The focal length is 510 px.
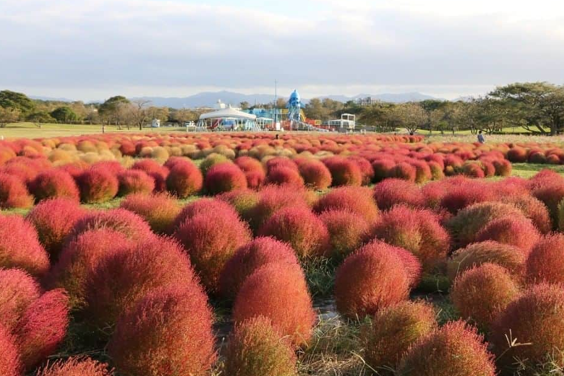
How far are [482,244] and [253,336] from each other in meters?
3.14

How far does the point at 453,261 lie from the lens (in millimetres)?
5503

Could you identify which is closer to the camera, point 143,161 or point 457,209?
point 457,209

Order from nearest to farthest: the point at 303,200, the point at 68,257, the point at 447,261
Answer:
the point at 68,257 < the point at 447,261 < the point at 303,200

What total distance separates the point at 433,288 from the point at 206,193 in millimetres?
8182

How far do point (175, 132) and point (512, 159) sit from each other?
124 feet

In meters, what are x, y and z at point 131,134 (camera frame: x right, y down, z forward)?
(-11.15, -3.94, 38.21)

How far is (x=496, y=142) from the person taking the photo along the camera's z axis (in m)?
36.2

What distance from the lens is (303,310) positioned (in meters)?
3.96

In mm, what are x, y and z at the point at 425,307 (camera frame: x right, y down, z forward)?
(1121, 938, 3963)

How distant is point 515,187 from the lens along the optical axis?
9.54 m

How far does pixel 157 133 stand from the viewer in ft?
153

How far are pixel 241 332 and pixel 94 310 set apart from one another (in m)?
1.63

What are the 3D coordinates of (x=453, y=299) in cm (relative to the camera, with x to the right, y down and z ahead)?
(154, 100, 454)

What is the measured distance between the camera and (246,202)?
790 centimetres

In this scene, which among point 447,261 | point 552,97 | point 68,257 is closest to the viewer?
point 68,257

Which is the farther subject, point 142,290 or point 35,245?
point 35,245

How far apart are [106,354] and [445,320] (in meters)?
2.96

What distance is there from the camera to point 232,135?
147 feet

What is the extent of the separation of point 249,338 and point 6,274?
1993mm

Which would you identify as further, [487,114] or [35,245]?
[487,114]

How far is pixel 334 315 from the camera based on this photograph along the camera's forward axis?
5095 mm

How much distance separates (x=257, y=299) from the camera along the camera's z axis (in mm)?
3793
